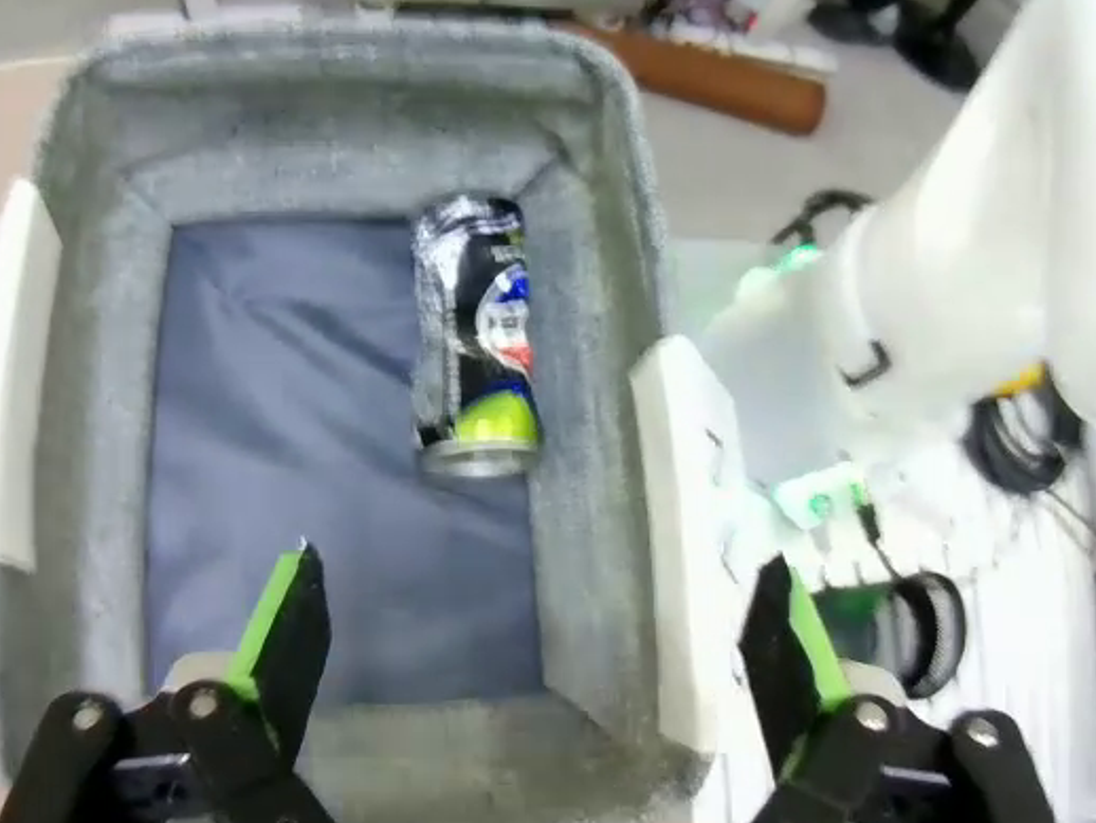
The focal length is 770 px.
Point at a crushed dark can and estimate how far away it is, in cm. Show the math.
Pixel: (472, 350)
Opposite edges: (461, 195), (480, 476)
Apparent size = √((480 - 461)² + (476 - 195)²) = 282 px
Real size ≈ 11.7 cm
Depth = focal length · real size / apparent size = 770 · 11.7 / 282 = 31.9 cm
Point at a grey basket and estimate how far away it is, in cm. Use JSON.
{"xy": [331, 75], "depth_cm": 28.7}
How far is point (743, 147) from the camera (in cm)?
147.1
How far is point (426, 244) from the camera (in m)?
0.315
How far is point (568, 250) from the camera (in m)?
0.333
